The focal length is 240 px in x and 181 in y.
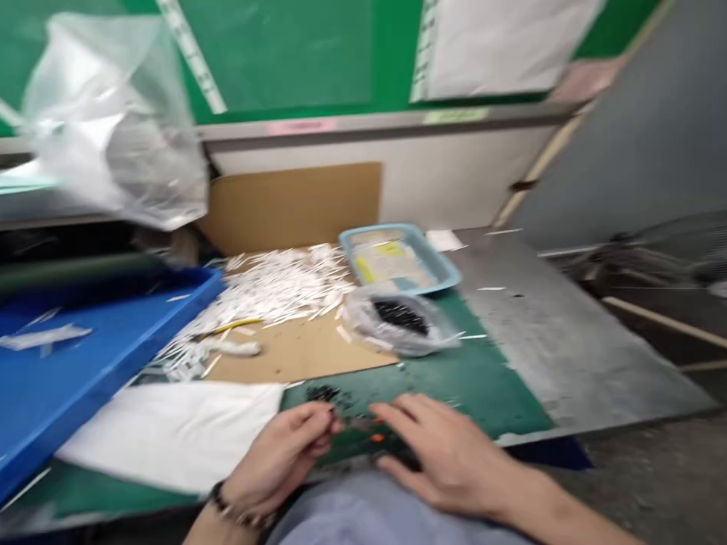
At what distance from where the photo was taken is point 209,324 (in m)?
0.499

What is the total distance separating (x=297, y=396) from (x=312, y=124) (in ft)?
1.982

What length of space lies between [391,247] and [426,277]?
0.158m

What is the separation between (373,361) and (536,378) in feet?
0.954

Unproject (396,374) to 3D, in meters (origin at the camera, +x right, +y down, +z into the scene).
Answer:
(0.060, 0.247, 0.438)

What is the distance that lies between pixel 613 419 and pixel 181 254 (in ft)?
2.856

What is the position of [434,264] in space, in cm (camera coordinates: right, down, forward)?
(17.1, -2.4, 59.4)

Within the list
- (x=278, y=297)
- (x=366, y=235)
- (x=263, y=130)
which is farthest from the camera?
(x=366, y=235)

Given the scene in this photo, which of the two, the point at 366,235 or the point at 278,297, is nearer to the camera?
the point at 278,297

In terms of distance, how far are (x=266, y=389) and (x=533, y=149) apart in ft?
2.740

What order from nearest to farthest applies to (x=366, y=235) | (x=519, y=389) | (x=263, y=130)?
1. (x=263, y=130)
2. (x=519, y=389)
3. (x=366, y=235)

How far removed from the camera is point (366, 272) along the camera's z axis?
60.1 centimetres

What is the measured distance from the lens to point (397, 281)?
585mm

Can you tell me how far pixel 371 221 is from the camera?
0.642 m

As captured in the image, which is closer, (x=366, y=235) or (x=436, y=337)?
(x=436, y=337)

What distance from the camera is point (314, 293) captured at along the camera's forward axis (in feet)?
1.831

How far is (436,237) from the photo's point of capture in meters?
0.738

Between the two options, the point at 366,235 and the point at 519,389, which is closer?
the point at 519,389

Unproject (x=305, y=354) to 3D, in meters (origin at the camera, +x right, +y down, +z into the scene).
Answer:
(-0.111, 0.209, 0.455)

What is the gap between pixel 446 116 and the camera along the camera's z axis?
423 millimetres

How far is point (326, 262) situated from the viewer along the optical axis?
63.5cm

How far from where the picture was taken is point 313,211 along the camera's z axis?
23.05 inches

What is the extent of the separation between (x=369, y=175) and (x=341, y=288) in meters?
0.329
